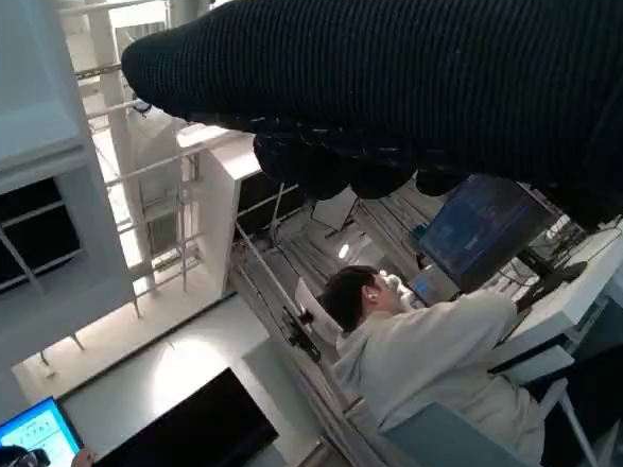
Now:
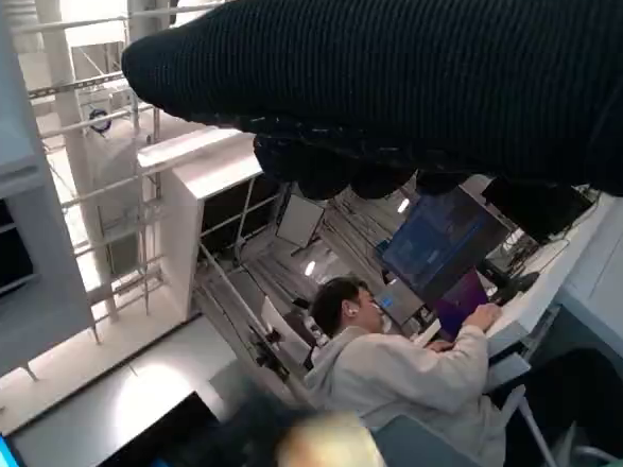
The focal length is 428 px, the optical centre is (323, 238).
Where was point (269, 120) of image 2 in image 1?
on the gripper
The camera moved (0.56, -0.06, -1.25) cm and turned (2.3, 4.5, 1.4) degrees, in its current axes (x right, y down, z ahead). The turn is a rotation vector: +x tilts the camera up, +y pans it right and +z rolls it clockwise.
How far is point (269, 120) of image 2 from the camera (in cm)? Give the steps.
Match in image 1: it moves with the camera, so can't triangulate
Depth by eye ≈ 8.0 cm
